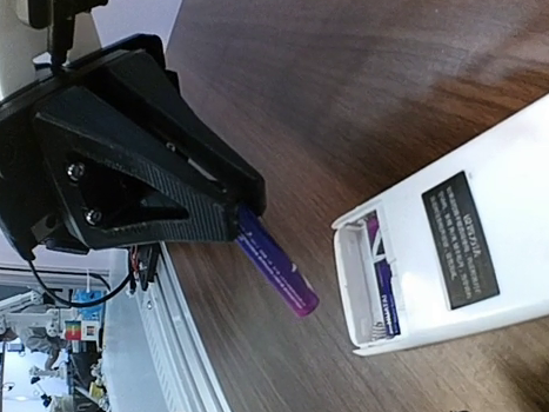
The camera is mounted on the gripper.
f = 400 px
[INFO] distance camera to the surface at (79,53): 15 cm
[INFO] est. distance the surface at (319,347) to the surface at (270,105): 15 cm
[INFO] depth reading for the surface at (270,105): 25 cm
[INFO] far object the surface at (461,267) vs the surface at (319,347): the surface at (319,347)
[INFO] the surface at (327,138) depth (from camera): 19 cm
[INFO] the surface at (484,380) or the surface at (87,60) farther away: the surface at (87,60)
